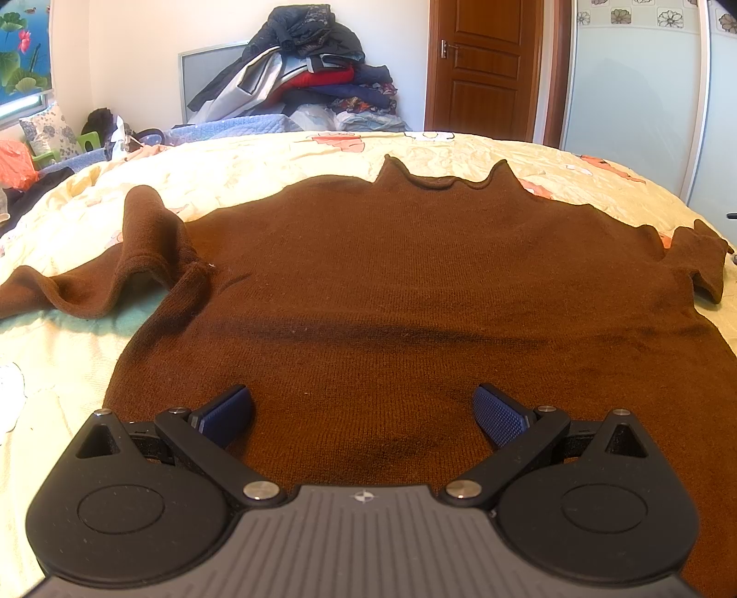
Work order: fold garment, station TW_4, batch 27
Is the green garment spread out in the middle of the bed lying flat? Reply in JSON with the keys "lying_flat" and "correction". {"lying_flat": true, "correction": "The garment is brown, not green."}
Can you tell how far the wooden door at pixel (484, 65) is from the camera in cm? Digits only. 193
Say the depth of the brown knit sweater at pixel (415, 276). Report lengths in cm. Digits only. 22
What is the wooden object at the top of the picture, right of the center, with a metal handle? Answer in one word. Door
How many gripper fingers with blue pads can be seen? Two fingers
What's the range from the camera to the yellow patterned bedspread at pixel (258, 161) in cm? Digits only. 45
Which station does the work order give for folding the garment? The work order gives station TW_4.
